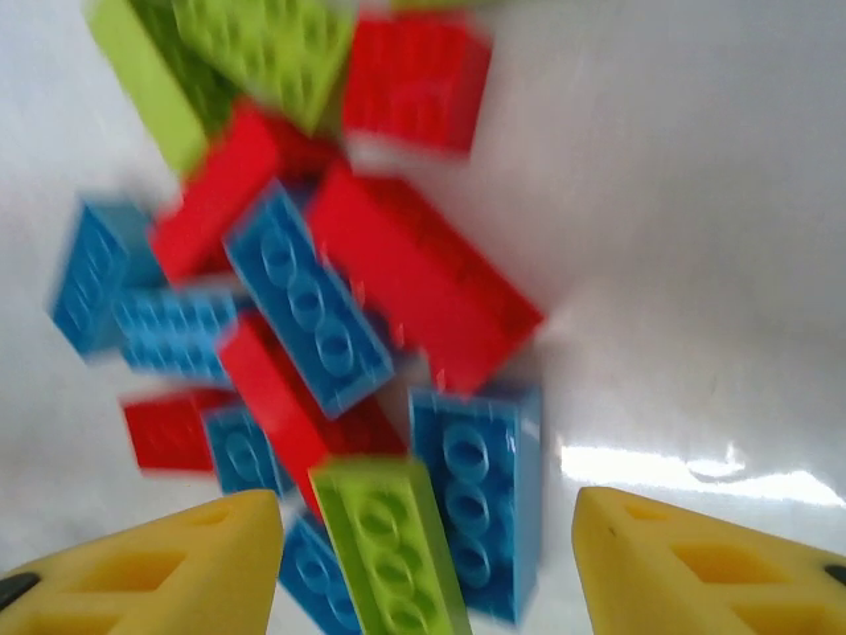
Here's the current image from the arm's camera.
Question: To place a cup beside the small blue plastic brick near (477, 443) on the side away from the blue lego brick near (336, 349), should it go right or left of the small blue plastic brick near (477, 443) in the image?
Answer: Right

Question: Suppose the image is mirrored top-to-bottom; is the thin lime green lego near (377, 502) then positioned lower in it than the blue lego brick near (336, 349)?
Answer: No

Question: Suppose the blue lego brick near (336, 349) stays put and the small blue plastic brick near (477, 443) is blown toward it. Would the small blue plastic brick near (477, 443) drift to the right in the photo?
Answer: No

